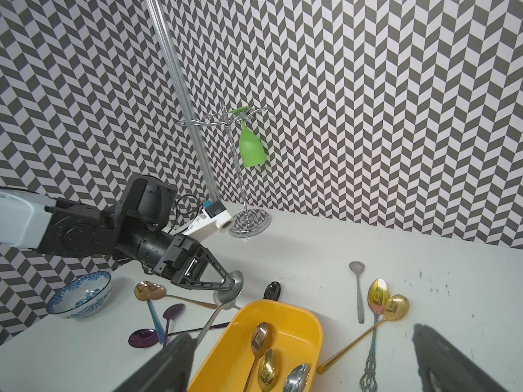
Question: Lateral offset direction of the gold spoon seen at [397, 305] relative to the TCP: left or right? Tell me briefly.
Answer: Should be right.

Question: Depth of the gold spoon seen at [397, 305] from the viewer? Tell me briefly.
Answer: Looks like 0.425 metres.

